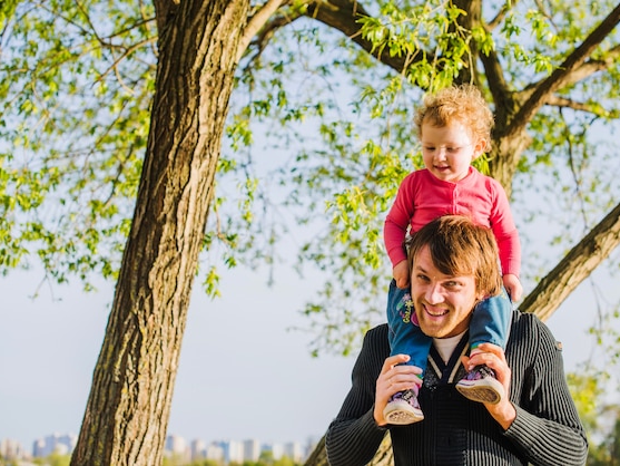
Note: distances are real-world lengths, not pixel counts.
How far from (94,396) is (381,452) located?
197 cm

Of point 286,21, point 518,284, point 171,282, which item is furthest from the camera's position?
point 286,21

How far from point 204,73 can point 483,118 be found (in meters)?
2.92

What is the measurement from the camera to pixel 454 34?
6742 mm

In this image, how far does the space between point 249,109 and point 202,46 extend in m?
3.58

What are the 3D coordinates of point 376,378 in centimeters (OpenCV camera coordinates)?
(23, 49, 305)

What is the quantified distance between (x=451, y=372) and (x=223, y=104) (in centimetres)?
366

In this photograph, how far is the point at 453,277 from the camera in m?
2.78

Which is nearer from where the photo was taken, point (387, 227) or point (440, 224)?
point (440, 224)

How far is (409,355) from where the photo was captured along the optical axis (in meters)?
2.86

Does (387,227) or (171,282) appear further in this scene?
(171,282)

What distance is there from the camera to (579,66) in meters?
8.29

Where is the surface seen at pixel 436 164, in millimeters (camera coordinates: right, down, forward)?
(481, -259, 3422)

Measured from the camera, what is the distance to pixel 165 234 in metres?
5.90

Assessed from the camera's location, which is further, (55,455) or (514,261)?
(55,455)

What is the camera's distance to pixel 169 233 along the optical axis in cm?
591

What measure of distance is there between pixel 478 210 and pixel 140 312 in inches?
117

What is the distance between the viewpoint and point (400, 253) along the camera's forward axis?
3396mm

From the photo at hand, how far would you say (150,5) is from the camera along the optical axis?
35.0ft

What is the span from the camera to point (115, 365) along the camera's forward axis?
5.74m

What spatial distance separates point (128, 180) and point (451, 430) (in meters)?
7.29

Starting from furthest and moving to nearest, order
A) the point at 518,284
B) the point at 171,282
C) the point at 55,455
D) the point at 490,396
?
the point at 55,455 → the point at 171,282 → the point at 518,284 → the point at 490,396

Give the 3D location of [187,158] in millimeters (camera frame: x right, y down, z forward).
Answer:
(-808, -489, 5975)
